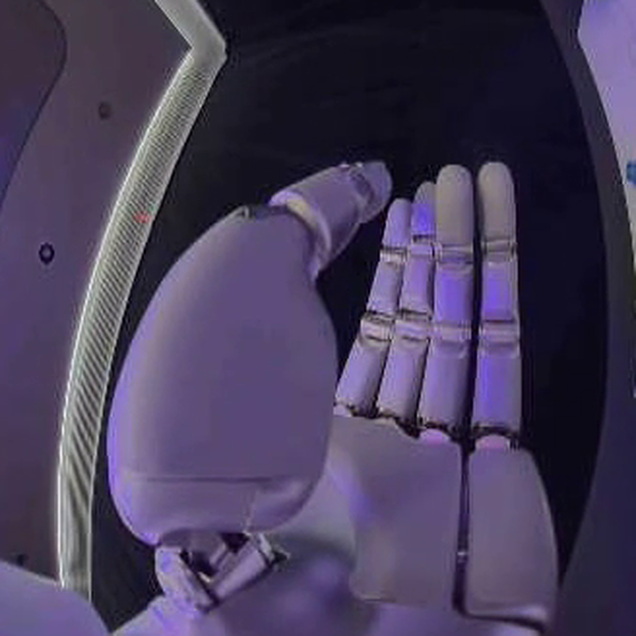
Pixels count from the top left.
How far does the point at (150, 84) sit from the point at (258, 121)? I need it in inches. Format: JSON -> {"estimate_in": 32.7}
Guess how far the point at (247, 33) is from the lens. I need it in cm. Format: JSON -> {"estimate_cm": 126.7}
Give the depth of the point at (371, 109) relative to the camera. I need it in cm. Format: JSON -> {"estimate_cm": 75.2}
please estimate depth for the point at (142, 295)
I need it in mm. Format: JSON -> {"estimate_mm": 1185}
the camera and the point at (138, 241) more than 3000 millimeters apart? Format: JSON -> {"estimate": false}
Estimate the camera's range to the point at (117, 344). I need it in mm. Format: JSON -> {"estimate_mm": 1231}
